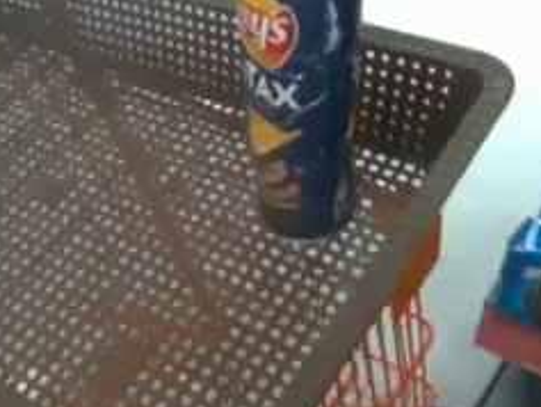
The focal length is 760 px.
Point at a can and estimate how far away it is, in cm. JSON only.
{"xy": [300, 81], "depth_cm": 39.4}
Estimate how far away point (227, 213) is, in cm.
52.9
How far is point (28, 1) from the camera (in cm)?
63.5
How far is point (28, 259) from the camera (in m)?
0.542
